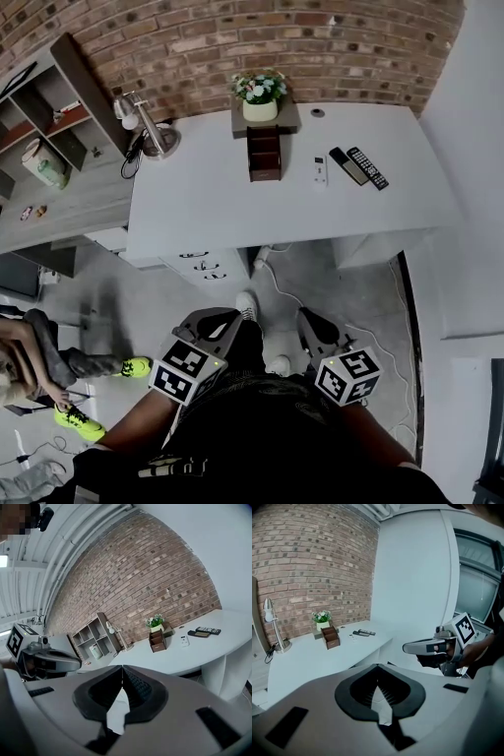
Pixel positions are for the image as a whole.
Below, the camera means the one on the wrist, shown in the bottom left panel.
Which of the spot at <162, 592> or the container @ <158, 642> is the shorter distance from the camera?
the container @ <158, 642>
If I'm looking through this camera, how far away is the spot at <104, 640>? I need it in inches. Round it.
47 inches
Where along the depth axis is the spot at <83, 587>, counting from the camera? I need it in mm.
1110 millimetres
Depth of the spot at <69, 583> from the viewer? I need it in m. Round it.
1.22 metres
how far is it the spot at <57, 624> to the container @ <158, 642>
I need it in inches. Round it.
103 inches
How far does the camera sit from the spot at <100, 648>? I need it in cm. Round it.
112 centimetres
